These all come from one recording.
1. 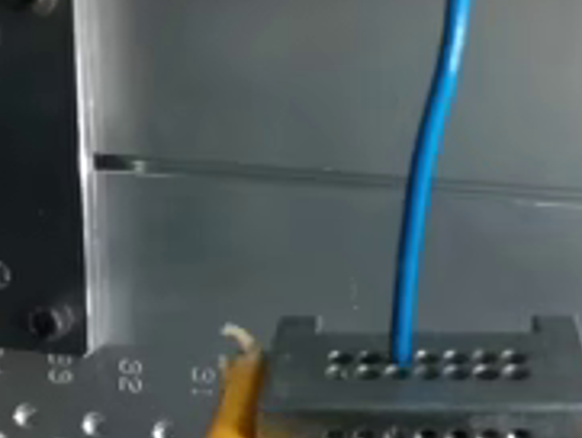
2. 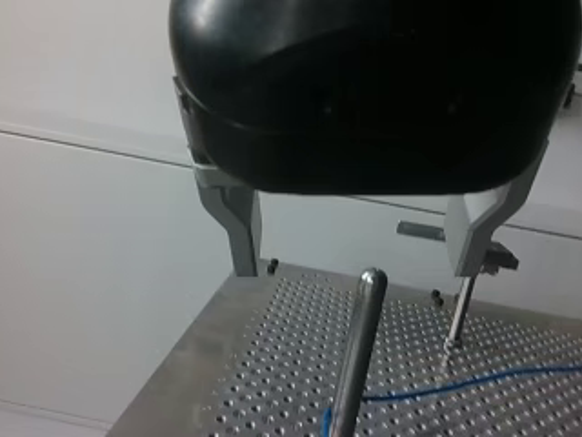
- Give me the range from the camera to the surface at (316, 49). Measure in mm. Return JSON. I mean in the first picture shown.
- {"estimate_mm": 226}
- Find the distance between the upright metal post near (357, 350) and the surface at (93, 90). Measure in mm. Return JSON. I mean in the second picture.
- {"estimate_mm": 1373}
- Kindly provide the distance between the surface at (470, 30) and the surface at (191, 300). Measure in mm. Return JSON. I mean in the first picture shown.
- {"estimate_mm": 96}
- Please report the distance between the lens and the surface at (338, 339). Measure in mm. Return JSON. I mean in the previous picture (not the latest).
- {"estimate_mm": 136}
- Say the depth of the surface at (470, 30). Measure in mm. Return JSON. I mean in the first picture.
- {"estimate_mm": 213}
